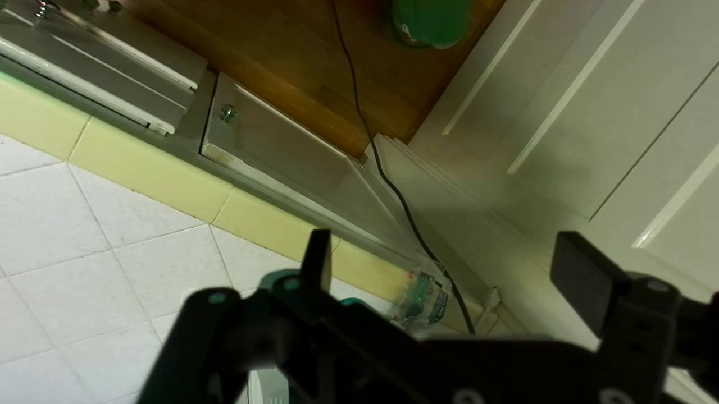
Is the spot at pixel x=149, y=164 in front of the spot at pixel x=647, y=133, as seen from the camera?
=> Yes.
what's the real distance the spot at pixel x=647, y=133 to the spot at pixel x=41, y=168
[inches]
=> 38.3 inches.
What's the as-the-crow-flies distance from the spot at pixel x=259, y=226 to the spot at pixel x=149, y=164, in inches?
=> 5.6 inches.
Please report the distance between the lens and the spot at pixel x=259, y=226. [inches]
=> 20.3 inches.
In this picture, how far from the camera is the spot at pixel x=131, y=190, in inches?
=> 17.9 inches.
